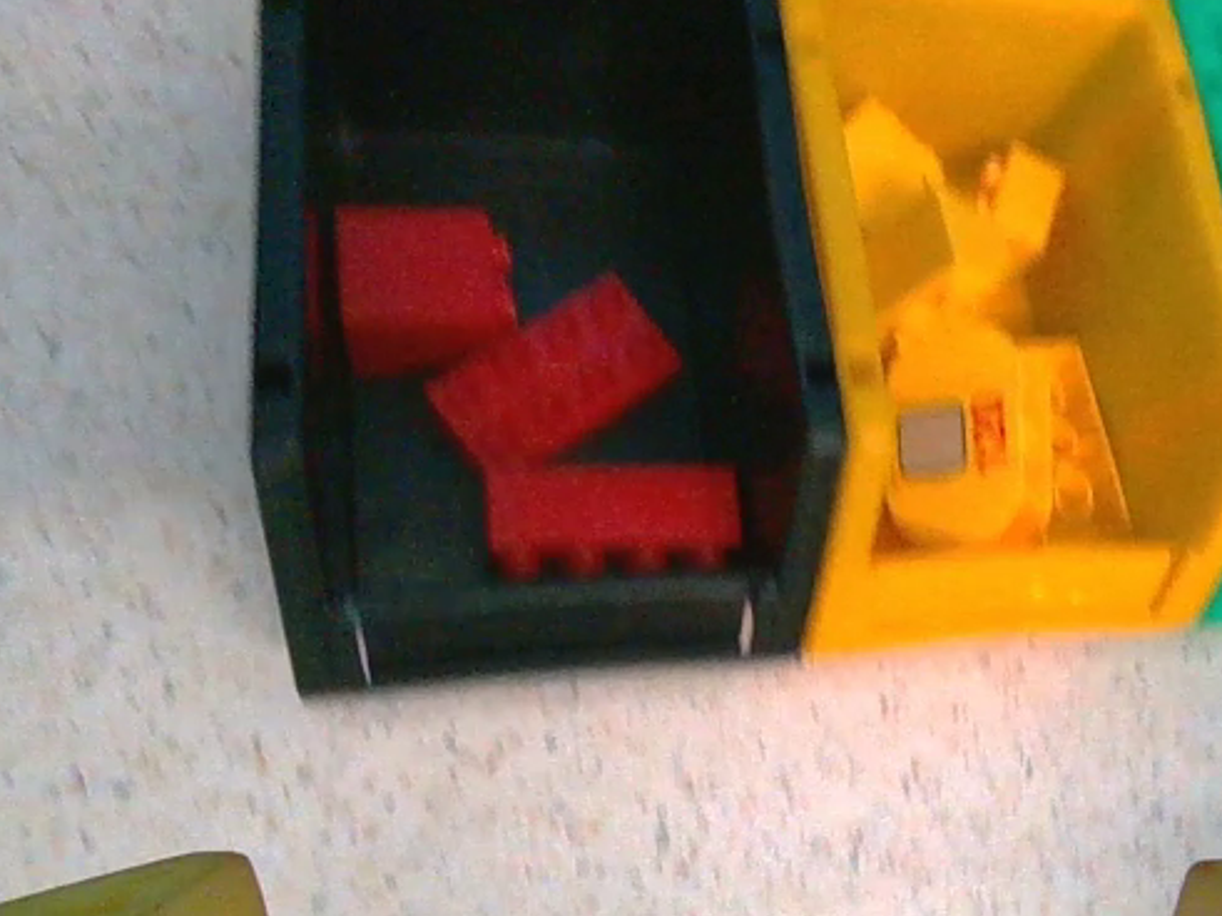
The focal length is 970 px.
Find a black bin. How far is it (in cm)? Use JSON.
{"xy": [598, 103], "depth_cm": 28.3}
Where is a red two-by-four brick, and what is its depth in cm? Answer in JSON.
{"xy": [593, 357], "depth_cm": 26.3}
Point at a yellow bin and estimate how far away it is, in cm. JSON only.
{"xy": [986, 60], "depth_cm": 28.2}
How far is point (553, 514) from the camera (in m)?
0.237
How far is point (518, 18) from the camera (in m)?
0.250
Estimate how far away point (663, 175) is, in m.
0.305
